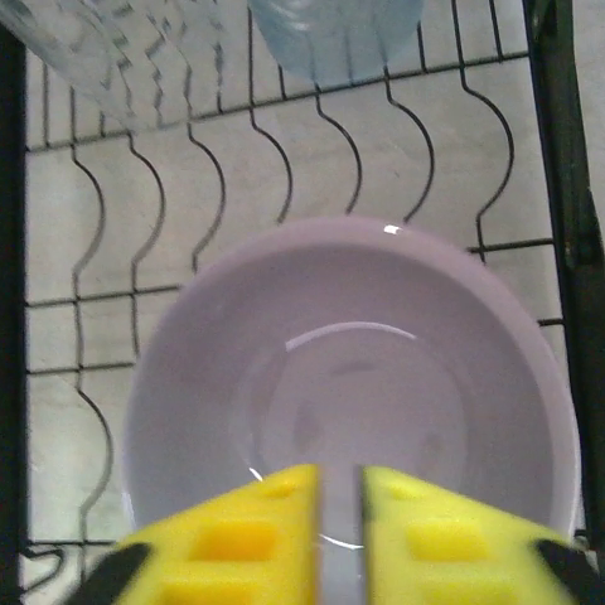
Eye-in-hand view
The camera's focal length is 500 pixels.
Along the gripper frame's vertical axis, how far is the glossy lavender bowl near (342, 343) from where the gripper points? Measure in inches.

Move the gripper 1.8 inches down.

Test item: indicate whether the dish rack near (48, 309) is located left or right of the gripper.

Easy: left.

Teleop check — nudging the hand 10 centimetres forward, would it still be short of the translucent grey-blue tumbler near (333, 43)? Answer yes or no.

Yes.

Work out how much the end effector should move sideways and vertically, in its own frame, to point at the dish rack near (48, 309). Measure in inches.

Move 6.3 inches left and 2.0 inches down.

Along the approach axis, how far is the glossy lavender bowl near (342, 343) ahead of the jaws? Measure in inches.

Approximately 5.2 inches.

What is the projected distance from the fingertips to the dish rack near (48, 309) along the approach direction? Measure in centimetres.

17.7 centimetres more.

